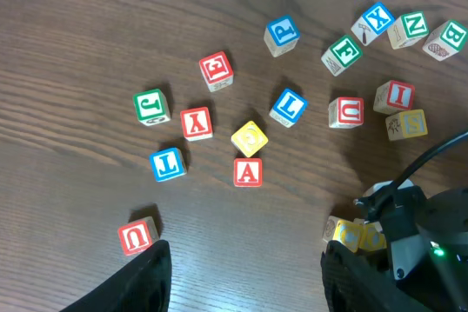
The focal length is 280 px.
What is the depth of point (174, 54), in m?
0.339
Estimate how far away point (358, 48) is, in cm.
32.2
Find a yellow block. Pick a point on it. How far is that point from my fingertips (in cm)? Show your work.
Where the fingertips would meet: at (241, 256), depth ≈ 9.5 cm
Yellow block: at (249, 139), depth ≈ 30.9 cm
Forward = object depth − fingertip depth = 30.9 − 9.5 = 21.4 cm
Right of the fingertips ≈ 0.6 cm
Down from the fingertips ≈ -5.2 cm
Total distance = √(forward² + right² + down²) = √(21.4² + 0.6² + (-5.2)²) = 22.0 cm
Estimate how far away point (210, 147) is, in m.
0.335
